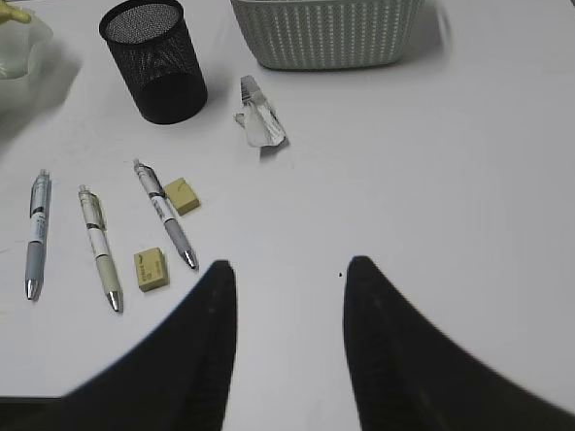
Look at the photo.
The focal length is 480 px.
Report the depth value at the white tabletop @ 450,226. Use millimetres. 376 millimetres.
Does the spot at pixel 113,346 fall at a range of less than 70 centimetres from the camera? Yes.
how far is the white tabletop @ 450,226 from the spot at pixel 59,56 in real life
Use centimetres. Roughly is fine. 50 centimetres.
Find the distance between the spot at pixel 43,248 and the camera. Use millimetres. 414 millimetres.
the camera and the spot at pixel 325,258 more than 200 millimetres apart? Yes.
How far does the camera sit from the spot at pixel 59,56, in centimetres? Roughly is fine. 59 centimetres.
